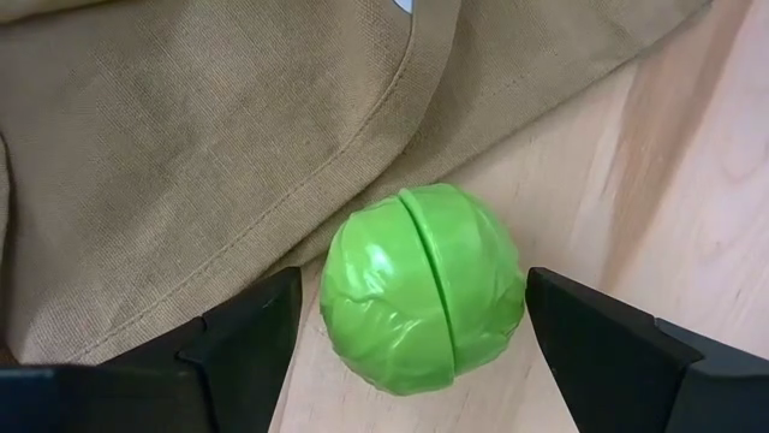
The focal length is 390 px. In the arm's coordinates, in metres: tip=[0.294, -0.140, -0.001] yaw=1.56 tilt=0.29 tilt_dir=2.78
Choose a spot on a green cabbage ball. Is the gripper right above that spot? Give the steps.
Green cabbage ball: at (423, 289)
Where the gripper would land: (422, 287)
Error right in the image ≈ -0.004 m
Error up in the image ≈ 0.005 m
Image right, in the arm's axes = (cos(yaw), sin(yaw)) = (cos(1.56), sin(1.56)) = (0.011, 1.000)
Image up, in the arm's axes = (-sin(yaw), cos(yaw)) = (-1.000, 0.011)
Move = error right × image right + error up × image up = -0.004 × (0.011, 1.000) + 0.005 × (-1.000, 0.011) = (-0.005, -0.004) m
Goal = tip + move = (0.294, -0.140) + (-0.005, -0.004) = (0.289, -0.144) m
Distance to move = √((-0.005)² + (-0.004)²) = 0.006 m
Lined up (within 0.02 m)? 0.006 < 0.02, so yes
